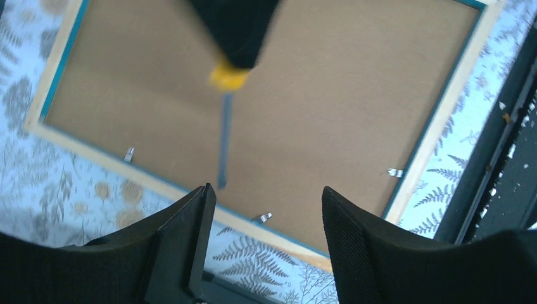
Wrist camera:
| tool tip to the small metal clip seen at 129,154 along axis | 4.8 in |
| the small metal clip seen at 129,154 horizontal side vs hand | left |
